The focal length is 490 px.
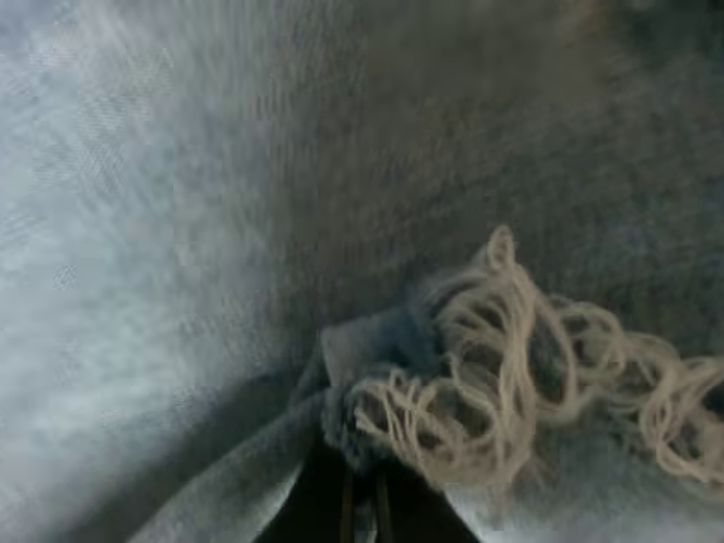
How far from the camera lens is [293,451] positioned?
3.81 inches

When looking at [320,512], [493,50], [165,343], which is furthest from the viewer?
[165,343]

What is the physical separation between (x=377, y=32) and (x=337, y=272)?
0.139ft

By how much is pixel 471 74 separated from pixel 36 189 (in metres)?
0.09

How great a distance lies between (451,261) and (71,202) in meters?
0.07

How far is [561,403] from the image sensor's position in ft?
0.30

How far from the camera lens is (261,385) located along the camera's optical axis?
10.1 centimetres

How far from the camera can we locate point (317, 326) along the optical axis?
9.6 centimetres

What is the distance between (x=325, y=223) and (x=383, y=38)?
33 millimetres

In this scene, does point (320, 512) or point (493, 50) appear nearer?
point (320, 512)

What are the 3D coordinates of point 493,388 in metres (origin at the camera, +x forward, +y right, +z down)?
(0.089, 0.024, 0.021)

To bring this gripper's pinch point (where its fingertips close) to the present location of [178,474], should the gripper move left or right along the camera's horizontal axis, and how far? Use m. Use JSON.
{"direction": "left", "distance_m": 0.041}

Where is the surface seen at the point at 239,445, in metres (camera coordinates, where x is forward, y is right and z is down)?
(0.104, -0.026, 0.037)

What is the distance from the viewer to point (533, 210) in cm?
8.7

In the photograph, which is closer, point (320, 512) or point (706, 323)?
point (320, 512)

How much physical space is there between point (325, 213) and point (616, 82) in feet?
0.18

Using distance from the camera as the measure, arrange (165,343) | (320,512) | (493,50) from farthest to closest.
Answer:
1. (165,343)
2. (493,50)
3. (320,512)

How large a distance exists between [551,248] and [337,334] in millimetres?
42

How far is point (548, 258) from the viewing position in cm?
8.8

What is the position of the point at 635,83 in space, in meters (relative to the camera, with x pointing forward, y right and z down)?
(0.081, 0.046, -0.031)

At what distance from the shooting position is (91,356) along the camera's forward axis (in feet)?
0.34

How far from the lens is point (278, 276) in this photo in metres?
0.09

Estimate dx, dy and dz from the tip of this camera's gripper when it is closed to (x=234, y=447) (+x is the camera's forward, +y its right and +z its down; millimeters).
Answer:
(11, -27, 3)

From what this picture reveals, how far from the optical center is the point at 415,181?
0.09 meters

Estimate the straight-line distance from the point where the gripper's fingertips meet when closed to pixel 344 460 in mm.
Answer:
22

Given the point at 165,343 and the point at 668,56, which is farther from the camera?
the point at 165,343
